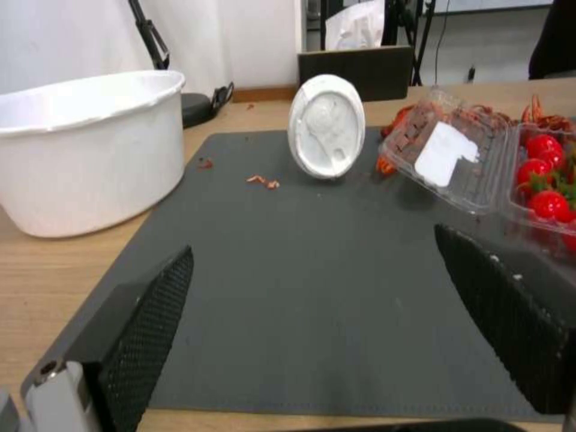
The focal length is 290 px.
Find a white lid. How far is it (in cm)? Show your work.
Location: (327, 125)
Edges: (289, 122), (364, 131)
Size in pixels = sqrt((364 - 289)^2 + (131 - 122)^2) = 76 px
Actual size ≈ 8.2 cm
Depth = focal length * actual size / size in pixels = 290 * 8.2 / 76 = 31.3 cm
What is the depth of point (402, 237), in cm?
26.3
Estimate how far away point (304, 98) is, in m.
0.310
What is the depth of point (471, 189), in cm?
27.1
